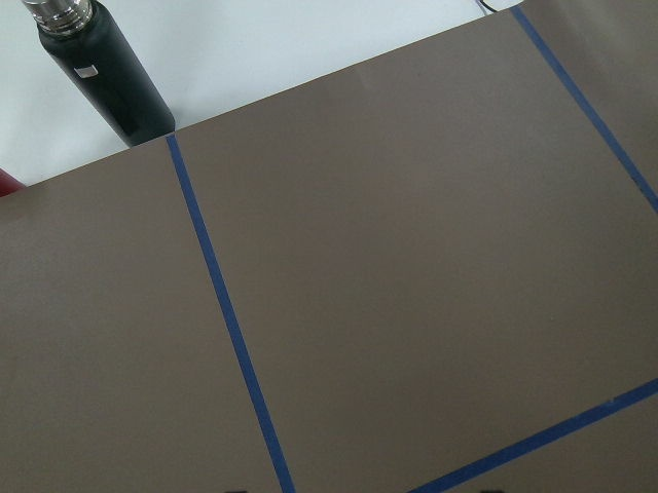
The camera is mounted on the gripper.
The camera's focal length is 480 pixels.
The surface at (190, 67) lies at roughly 0.631 m from the camera.
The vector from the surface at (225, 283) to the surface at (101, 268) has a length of 0.121 m.
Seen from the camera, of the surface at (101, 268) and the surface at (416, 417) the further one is the surface at (101, 268).
